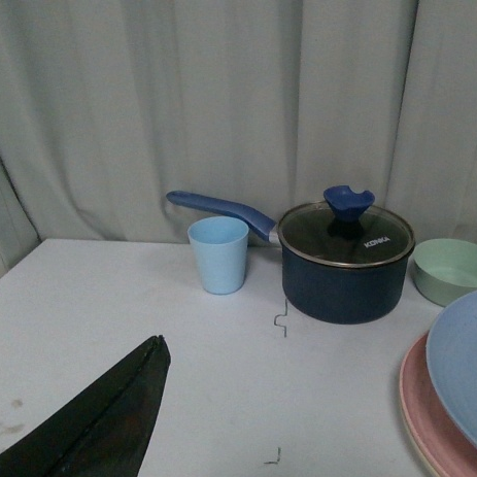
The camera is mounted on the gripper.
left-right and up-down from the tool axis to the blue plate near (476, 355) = right 19 cm, down 24 cm
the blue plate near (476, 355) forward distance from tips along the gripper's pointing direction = 24 cm
